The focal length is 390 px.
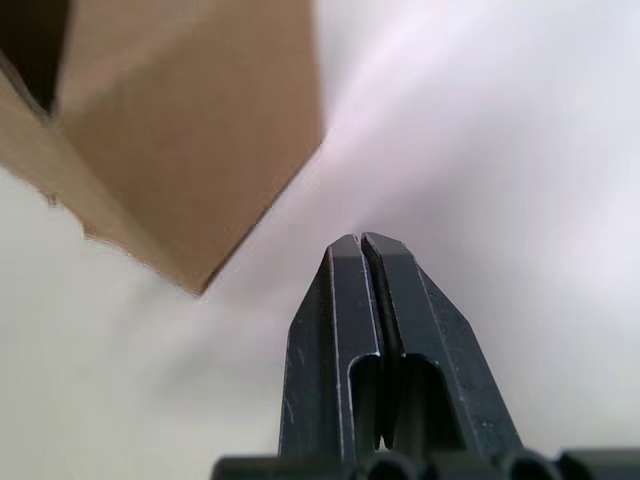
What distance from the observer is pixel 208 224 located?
3.49 inches

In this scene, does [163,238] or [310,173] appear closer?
[163,238]

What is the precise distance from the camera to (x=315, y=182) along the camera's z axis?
11.6cm

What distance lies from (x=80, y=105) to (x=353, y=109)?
0.09m

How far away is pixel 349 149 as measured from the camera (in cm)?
12.1

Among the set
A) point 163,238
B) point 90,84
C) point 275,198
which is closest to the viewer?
point 90,84

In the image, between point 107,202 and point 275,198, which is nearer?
point 107,202

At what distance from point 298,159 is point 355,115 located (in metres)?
0.03

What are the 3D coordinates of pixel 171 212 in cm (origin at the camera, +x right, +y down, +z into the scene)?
(-2.8, -0.5, 7.5)

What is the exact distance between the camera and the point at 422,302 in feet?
0.22

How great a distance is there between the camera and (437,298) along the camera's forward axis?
68 mm

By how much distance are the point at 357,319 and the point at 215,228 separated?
0.04 metres

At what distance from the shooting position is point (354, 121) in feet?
0.41

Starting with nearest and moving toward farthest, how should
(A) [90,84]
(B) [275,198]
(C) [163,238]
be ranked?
(A) [90,84] → (C) [163,238] → (B) [275,198]

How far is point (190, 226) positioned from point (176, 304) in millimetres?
26

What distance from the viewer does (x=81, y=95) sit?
55 mm

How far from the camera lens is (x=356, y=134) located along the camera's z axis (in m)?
0.12

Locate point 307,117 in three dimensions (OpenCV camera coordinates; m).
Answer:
(-0.003, -0.033, 0.110)

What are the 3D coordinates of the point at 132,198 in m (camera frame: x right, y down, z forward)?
(-0.031, -0.006, 0.065)

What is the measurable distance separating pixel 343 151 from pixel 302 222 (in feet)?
0.09

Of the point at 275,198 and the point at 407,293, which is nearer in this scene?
the point at 407,293

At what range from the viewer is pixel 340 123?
0.13 metres
